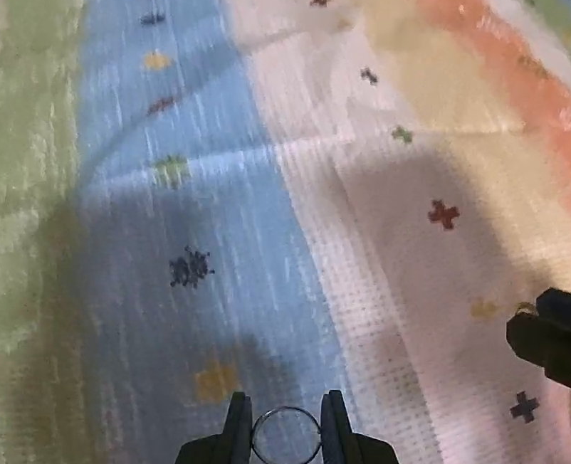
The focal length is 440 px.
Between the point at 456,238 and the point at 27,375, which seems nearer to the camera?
the point at 27,375

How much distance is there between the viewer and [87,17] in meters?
0.320

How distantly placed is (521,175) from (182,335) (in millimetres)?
238

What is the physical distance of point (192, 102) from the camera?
266mm

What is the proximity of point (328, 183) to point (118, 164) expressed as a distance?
0.393 ft

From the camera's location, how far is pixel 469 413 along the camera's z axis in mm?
183

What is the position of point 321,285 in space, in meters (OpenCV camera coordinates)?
(0.017, 0.026, 0.211)

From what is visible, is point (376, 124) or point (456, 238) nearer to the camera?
point (456, 238)

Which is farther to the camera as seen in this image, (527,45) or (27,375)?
(527,45)

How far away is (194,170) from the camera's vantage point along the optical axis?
23.9 centimetres

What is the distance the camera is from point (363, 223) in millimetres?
231

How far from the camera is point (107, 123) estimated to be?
10.11 inches

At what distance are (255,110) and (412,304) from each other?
14.9cm

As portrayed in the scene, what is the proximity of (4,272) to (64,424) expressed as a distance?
90 mm

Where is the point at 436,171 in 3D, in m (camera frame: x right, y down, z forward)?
(0.091, -0.039, 0.256)

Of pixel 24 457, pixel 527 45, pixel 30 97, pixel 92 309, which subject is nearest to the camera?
pixel 24 457

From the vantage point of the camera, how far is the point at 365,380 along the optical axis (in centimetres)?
18.9

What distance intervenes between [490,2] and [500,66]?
0.506ft

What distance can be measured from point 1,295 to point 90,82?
0.162 m

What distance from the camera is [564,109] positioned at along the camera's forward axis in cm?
32.6

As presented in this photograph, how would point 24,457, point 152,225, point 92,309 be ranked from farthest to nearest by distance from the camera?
point 152,225, point 92,309, point 24,457

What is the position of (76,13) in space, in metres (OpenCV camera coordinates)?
(-0.182, -0.202, 0.324)

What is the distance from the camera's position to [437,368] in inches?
7.63
